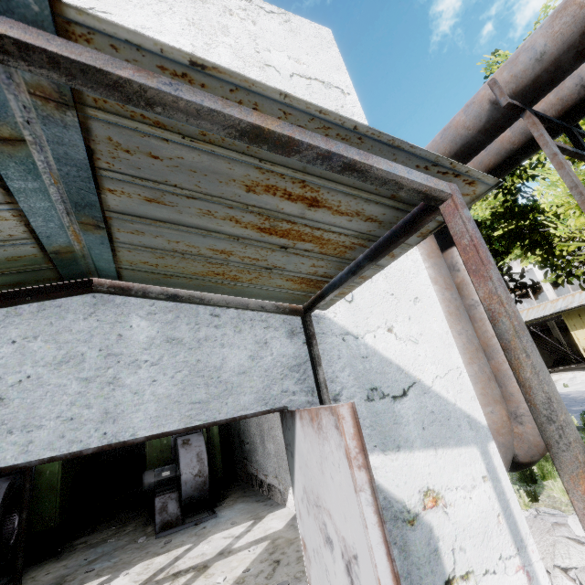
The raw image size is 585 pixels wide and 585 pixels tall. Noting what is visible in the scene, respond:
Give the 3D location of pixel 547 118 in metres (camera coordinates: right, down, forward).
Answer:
(2.95, -2.02, 3.39)

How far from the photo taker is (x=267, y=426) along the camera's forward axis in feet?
25.7

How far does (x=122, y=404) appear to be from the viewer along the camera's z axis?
176cm

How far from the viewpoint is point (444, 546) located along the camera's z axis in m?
2.18

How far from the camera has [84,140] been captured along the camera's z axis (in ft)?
3.25

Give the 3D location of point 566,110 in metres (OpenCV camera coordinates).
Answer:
(3.30, -2.20, 3.52)

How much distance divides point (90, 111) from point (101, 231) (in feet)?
2.23

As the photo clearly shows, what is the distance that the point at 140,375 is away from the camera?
6.09 feet

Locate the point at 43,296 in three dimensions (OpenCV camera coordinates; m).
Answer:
(-1.46, 0.02, 1.72)

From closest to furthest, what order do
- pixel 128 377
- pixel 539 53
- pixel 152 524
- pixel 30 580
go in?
pixel 128 377 < pixel 539 53 < pixel 30 580 < pixel 152 524

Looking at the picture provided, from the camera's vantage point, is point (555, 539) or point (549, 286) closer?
point (555, 539)

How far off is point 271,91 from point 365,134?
345mm

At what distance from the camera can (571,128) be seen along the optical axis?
11.9 ft

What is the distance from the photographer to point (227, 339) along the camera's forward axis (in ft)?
7.09

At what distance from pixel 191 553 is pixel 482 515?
218 inches

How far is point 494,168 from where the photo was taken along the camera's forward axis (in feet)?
14.1

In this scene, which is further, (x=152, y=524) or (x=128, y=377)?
(x=152, y=524)

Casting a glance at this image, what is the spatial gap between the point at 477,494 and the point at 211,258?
2.88 meters

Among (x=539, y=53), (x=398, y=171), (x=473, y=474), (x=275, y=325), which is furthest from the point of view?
(x=539, y=53)

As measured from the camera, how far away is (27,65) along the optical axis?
72 centimetres

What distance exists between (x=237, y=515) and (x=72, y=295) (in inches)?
293

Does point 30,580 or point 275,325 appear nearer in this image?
point 275,325

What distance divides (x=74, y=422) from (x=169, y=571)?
5254mm
